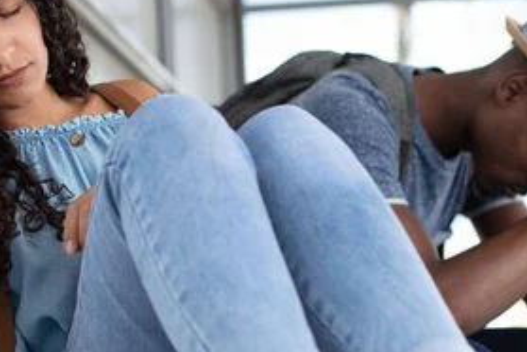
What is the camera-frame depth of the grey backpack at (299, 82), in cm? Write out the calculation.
Edge pixels: (218, 106), (408, 163)
Real size across the view ≈ 38.1 cm
Size in the image = √((408 - 218)² + (163 - 106)²) = 198 px
Focal length ≈ 1170 px
Depth = focal length · real size / size in the image = 1170 · 38.1 / 198 = 225.1 cm
